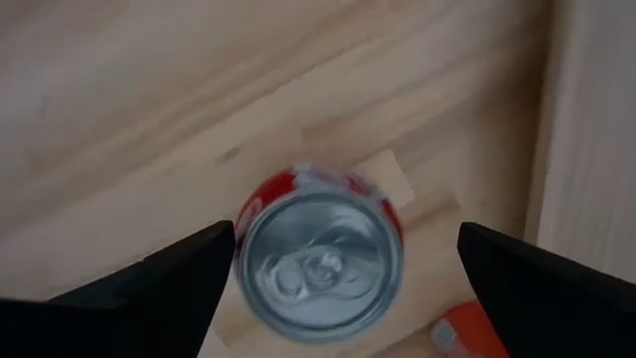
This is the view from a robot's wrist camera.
the red can near (321,256) z-depth (centimetres) ... 10.5
